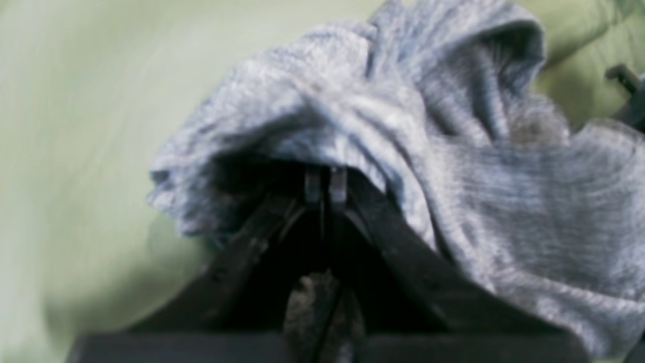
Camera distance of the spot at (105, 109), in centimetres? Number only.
12.8
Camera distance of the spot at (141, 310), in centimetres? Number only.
11.3
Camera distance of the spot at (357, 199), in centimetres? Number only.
8.5
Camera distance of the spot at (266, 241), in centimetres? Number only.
7.1
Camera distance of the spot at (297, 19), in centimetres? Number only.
16.3
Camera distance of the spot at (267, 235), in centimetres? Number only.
7.3
